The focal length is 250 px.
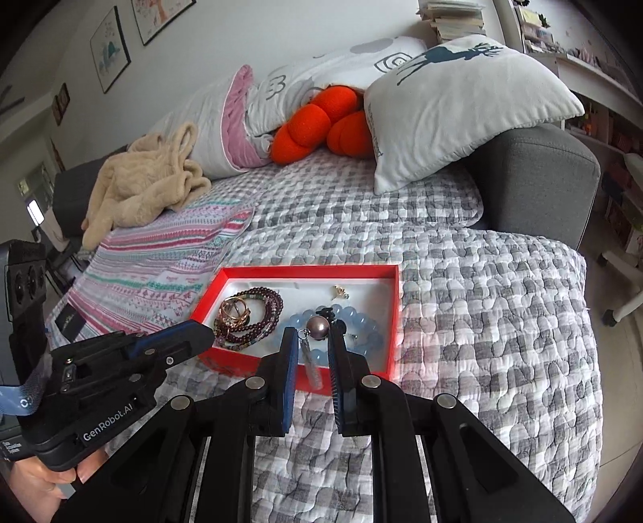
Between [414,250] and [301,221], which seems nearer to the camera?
[414,250]

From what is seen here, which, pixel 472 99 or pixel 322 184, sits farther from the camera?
pixel 322 184

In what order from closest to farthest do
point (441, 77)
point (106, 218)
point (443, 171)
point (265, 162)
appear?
point (441, 77), point (443, 171), point (265, 162), point (106, 218)

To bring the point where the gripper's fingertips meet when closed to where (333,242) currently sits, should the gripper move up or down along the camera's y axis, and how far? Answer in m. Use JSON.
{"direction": "up", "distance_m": 0.076}

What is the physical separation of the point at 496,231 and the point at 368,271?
0.254 metres

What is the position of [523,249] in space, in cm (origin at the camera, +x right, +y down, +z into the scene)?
(25.6, -2.8, 22.0)

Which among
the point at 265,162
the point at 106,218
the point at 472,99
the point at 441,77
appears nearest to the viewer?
the point at 472,99

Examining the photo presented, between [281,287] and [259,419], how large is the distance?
0.173 m

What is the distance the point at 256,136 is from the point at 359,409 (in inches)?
35.57

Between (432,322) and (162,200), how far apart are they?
0.799m

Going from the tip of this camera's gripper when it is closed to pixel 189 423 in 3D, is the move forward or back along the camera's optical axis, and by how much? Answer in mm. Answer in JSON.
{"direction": "back", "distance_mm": 72}

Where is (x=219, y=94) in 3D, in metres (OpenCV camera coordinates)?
(-0.379, -0.709, 0.749)

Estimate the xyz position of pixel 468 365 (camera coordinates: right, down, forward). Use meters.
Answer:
(0.126, 0.077, 0.163)

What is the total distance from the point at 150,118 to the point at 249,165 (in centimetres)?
107.2

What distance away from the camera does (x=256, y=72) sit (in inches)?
31.60

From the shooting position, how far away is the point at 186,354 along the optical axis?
5.09 inches

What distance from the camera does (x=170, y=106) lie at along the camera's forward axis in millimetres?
1027

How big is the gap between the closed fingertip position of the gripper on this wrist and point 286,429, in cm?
6.4

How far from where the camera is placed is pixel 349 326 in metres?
0.181

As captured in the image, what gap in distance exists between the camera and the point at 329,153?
0.691 m

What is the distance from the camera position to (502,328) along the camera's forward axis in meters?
0.172

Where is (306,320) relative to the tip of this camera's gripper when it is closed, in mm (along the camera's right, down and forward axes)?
(-8, 2, 66)

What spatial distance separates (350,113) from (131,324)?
769 millimetres

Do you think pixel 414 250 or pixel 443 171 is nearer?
pixel 414 250

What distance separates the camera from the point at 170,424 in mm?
54

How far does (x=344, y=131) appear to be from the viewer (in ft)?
1.800

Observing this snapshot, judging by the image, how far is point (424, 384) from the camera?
0.167m
